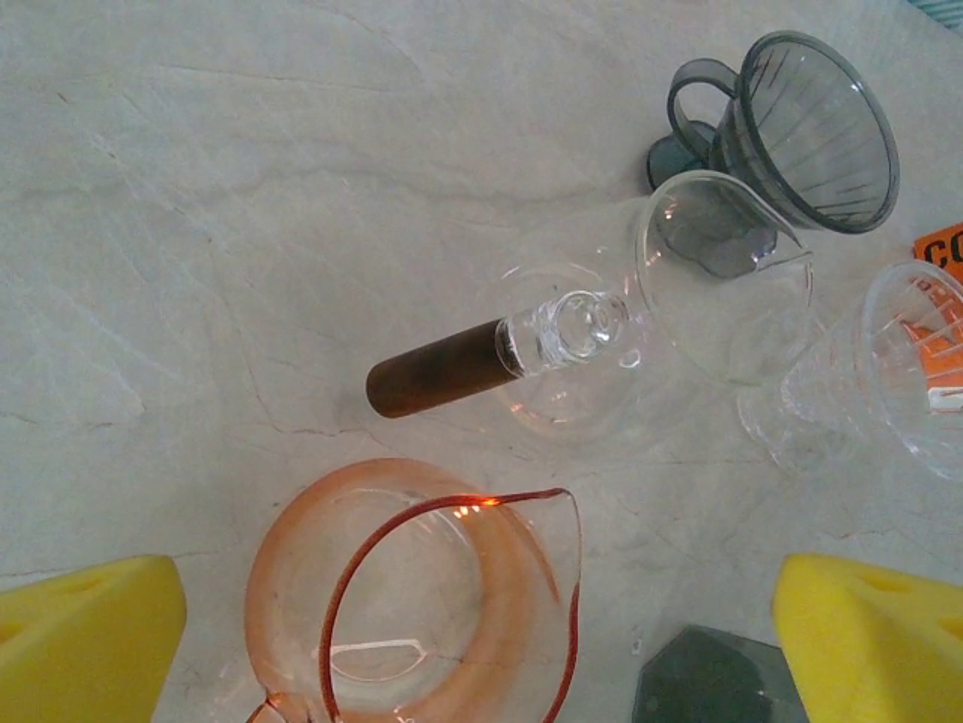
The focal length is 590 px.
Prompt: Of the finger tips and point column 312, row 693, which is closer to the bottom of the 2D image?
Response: point column 312, row 693

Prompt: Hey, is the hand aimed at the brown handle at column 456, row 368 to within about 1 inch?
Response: yes

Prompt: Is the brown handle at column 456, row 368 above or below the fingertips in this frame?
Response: above

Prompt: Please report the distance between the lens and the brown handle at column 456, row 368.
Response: 7.5 inches

